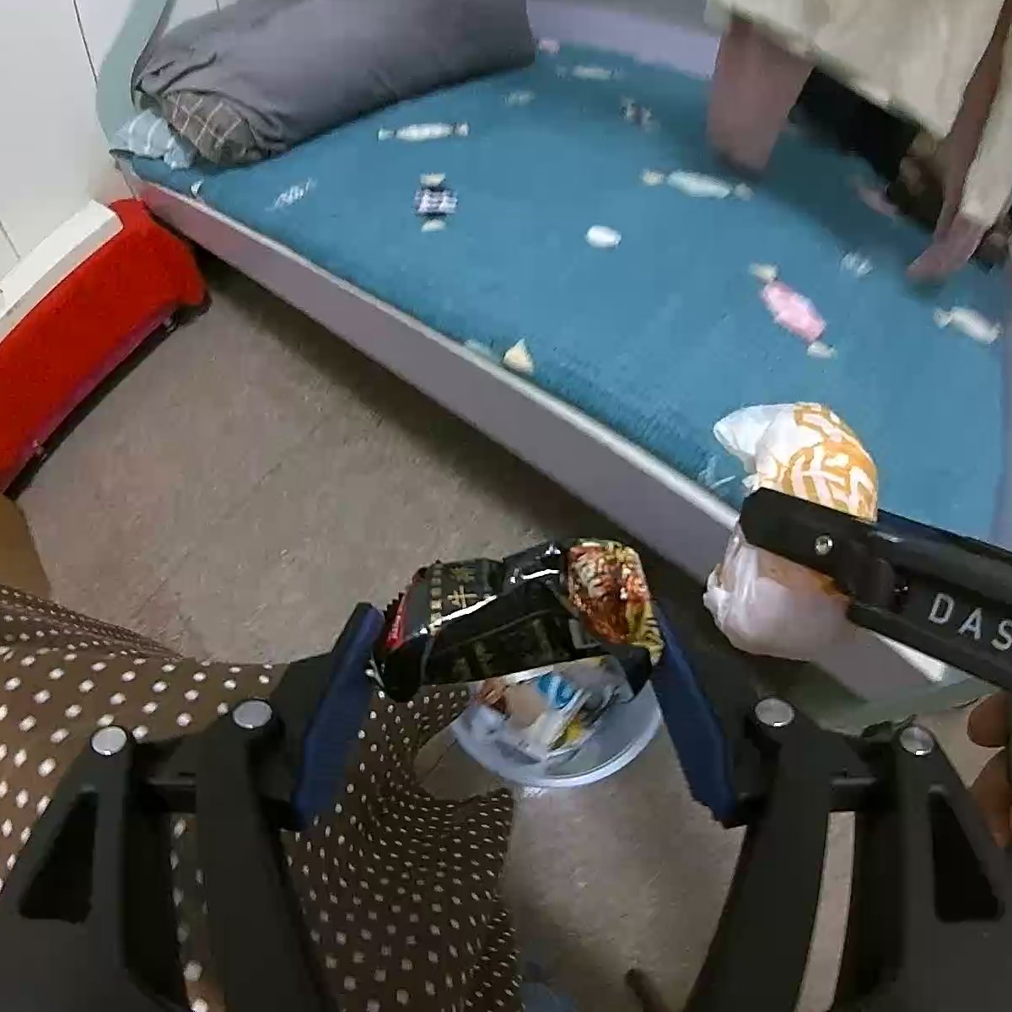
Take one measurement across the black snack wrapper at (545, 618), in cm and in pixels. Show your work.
True size ≈ 5.9 cm
Edge pixels: (387, 624), (653, 614)
Size in the image = sqrt((653 - 387)^2 + (624 - 614)^2) = 266 px
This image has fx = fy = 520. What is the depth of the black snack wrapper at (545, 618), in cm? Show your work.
Depth = focal length * true size / size in the image = 520 * 5.9 / 266 = 11.5 cm
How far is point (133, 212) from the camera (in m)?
0.91
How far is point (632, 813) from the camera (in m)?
0.65
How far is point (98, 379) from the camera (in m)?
0.99
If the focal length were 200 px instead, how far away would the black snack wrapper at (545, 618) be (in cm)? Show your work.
Depth = focal length * true size / size in the image = 200 * 5.9 / 266 = 4.4 cm
